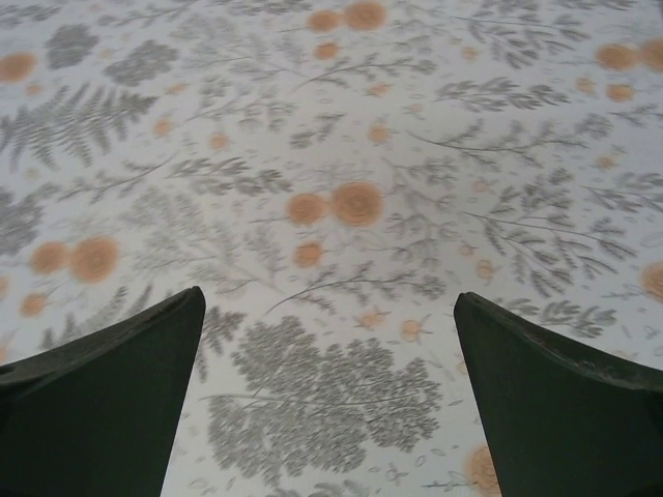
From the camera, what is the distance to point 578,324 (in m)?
0.272

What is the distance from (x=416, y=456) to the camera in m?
0.255

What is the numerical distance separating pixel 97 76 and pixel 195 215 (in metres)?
0.199

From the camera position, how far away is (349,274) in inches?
11.84

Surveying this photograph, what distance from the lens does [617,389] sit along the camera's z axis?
2.54 inches

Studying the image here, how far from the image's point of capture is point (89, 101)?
15.25 inches

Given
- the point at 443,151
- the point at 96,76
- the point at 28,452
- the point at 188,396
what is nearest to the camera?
the point at 28,452

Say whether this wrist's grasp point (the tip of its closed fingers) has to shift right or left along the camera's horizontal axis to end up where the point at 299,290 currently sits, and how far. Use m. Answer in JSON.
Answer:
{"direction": "left", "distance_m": 0.023}

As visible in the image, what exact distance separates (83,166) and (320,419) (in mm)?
299

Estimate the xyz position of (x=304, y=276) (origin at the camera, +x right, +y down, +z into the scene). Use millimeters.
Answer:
(-22, 22, 304)

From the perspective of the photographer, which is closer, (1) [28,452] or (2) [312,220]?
(1) [28,452]

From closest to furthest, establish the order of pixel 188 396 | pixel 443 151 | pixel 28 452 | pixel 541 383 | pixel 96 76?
1. pixel 28 452
2. pixel 541 383
3. pixel 188 396
4. pixel 443 151
5. pixel 96 76

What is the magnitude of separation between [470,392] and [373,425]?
0.067 metres

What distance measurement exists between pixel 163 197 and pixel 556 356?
325mm

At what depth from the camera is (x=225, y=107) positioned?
0.368 meters

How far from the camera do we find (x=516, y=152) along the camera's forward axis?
323 millimetres

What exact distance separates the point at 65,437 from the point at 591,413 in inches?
3.71

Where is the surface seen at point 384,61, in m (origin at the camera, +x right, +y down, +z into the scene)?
(0.047, -0.169, 0.369)

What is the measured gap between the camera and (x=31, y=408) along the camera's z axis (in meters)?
0.065

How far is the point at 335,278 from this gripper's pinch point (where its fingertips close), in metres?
0.152

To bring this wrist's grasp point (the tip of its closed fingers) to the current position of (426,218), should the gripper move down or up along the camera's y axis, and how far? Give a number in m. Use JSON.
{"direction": "up", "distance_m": 0.040}

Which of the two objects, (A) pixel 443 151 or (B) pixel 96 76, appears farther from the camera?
(B) pixel 96 76

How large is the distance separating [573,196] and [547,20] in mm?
181

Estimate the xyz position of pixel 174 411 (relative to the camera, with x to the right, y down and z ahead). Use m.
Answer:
(-0.048, 0.050, 0.122)

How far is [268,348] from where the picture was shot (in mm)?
288

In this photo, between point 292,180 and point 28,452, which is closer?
point 28,452

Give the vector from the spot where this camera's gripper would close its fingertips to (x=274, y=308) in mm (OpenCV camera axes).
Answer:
(-42, 26, 149)
